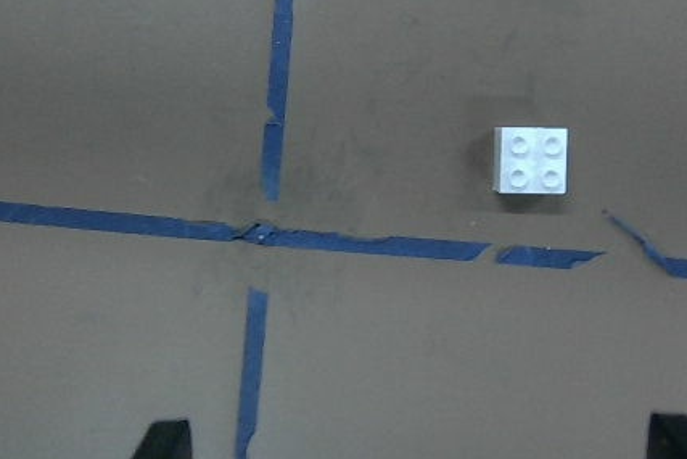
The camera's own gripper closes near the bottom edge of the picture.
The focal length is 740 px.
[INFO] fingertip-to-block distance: 0.218m.
